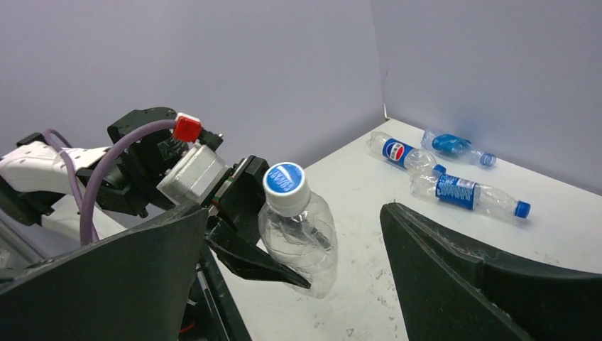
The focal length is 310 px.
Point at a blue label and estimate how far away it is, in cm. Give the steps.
Position in the image: (454, 190)
Edge pixels: (452, 203), (459, 178)
Size in the image = √((459 − 452)² + (203 − 178)²) = 26 px
Actual size ≈ 5.6 cm
Depth = focal length × actual size ÷ size in the image = 310 × 5.6 ÷ 26 = 66.8 cm
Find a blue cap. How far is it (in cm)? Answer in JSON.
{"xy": [523, 206], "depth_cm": 57.1}
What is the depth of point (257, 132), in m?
0.855
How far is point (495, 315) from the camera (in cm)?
6.5
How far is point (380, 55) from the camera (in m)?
0.949
